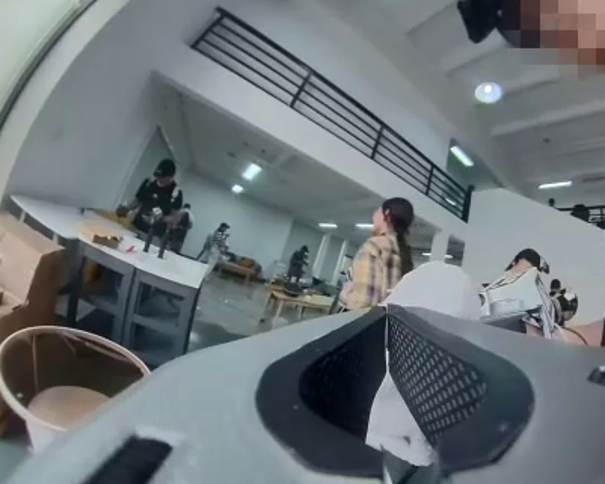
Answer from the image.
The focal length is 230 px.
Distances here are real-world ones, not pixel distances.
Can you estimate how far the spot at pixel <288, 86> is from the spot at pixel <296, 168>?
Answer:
Just about 1.7 m.
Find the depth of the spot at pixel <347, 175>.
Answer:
Its depth is about 3.0 m.
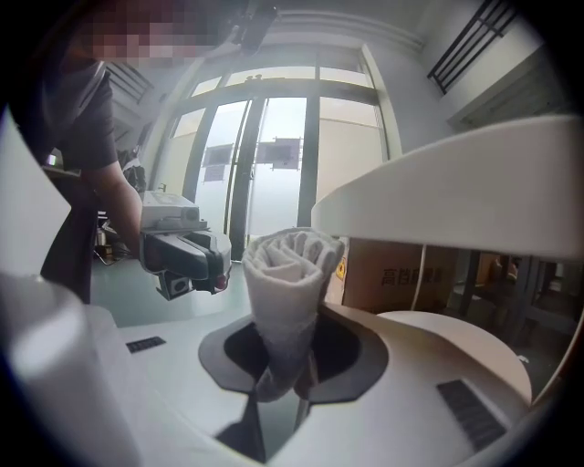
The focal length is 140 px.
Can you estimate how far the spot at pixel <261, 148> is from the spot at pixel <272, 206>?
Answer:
Just about 0.8 m.
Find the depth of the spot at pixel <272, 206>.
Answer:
Its depth is about 1.5 m.
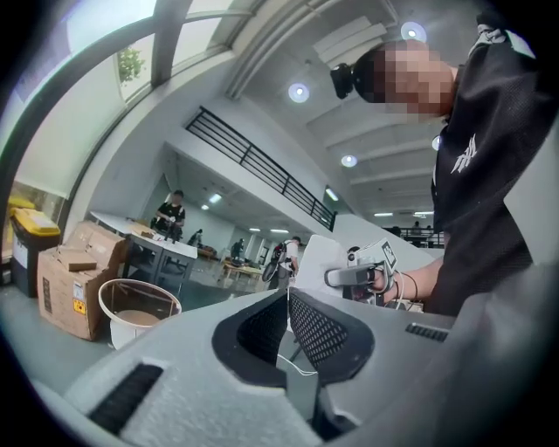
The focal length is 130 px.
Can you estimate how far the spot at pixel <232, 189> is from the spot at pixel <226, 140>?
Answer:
Just about 1.4 m.
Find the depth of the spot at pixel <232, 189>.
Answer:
Its depth is about 3.7 m.
